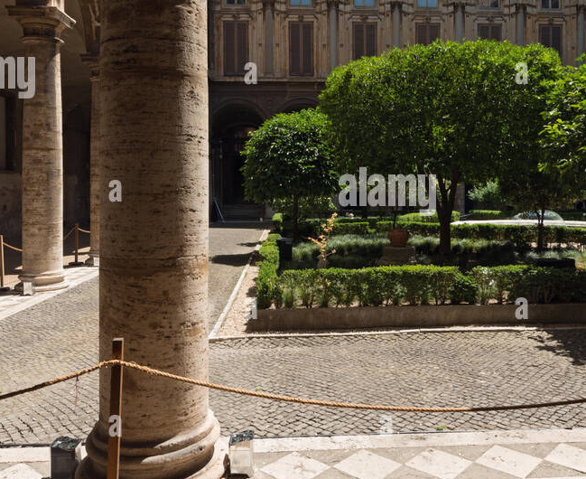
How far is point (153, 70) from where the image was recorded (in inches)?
165

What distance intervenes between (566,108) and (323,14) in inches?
1059

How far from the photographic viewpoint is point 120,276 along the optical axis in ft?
14.2

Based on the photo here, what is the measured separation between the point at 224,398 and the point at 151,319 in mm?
2824

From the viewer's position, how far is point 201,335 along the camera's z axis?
177 inches

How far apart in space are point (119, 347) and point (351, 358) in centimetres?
457

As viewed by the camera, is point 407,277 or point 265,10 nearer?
point 407,277

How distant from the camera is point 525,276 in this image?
986cm

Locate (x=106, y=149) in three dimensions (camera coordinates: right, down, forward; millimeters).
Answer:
(-1263, -628, 4341)

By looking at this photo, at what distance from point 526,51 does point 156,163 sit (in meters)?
13.7

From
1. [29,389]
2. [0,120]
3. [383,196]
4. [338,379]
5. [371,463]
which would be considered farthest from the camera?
[0,120]

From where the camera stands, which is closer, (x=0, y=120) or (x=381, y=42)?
(x=0, y=120)

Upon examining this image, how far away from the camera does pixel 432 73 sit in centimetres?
1464

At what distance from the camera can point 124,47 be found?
166 inches

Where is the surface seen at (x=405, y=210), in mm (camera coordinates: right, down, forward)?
(5920, -1529, 29793)

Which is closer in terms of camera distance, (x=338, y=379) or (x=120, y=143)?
(x=120, y=143)

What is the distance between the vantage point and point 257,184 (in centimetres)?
1833

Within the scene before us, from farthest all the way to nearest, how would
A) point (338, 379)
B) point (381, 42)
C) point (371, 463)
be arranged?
point (381, 42) > point (338, 379) > point (371, 463)

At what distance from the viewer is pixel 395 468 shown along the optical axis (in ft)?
15.3

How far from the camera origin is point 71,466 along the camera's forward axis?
15.3 ft

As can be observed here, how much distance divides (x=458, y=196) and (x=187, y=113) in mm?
31282

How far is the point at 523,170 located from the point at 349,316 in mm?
6974

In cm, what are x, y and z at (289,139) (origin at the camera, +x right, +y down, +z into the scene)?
(-2, -306, 1819)
